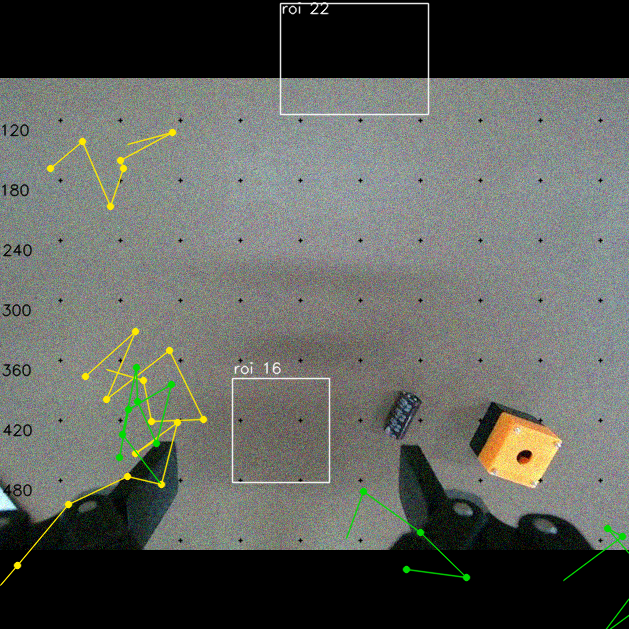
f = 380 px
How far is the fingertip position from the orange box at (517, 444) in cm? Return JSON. {"answer_cm": 43.5}
